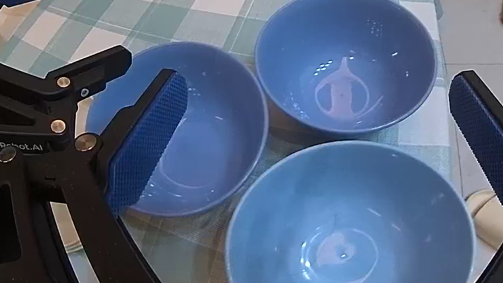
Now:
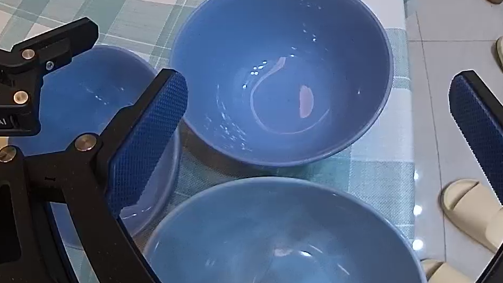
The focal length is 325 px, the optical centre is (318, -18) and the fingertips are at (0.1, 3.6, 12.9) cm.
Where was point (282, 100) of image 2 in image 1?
[340, 92]
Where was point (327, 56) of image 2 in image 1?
[379, 57]
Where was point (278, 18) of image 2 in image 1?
[339, 25]
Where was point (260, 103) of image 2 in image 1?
[322, 95]
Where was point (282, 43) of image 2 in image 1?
[340, 47]
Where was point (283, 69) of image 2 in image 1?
[344, 67]
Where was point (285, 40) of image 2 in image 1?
[344, 44]
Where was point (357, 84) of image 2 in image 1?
[405, 79]
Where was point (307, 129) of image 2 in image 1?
[363, 115]
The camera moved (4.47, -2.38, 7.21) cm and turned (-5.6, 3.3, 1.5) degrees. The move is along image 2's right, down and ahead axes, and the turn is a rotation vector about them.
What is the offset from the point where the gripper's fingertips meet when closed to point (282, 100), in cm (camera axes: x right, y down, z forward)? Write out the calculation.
Same point in image 1: (340, 92)
Lens distortion: too large to triangulate
Depth ~ 30.9 cm
Right of the camera ~ -3.6 cm
Down from the camera ~ 11.8 cm
From the fingertips = (right, down, depth) - fingertips = (-3.6, 11.8, 30.9) - (0.1, 3.6, 12.9) = (-3.7, 8.2, 18.0) cm
Between the fingers? no
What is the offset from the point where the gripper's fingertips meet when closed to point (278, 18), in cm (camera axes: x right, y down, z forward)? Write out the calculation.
Same point in image 1: (339, 25)
Lens distortion: small
Without the rotation = (339, 25) rotated by (5.6, -3.3, -1.5) degrees = (321, -7)
Shift in x = 321 - 278 = 43 px
Pixels from centre = 321 - 318 = 3 px
Depth = (focal length * move right - pixels from centre * move ahead) / shift = (325 * 4.47 - 3 * 7.21) / 43 = (1452.75 - 21.63) / 43 = 1431.12 / 43 = 33.3 cm
Right of the camera = (x - centre x) * depth / focal length = (278 - 318) * 33.3 / 325 = -4.1 cm
Down from the camera = (y - centre y) * depth / focal length = (18 - (-18)) * 33.3 / 325 = 3.7 cm
From the fingertips = (right, down, depth) - fingertips = (-4.1, 3.7, 33.3) - (0.1, 3.6, 12.9) = (-4.2, 0.1, 20.4) cm
Between the fingers? no
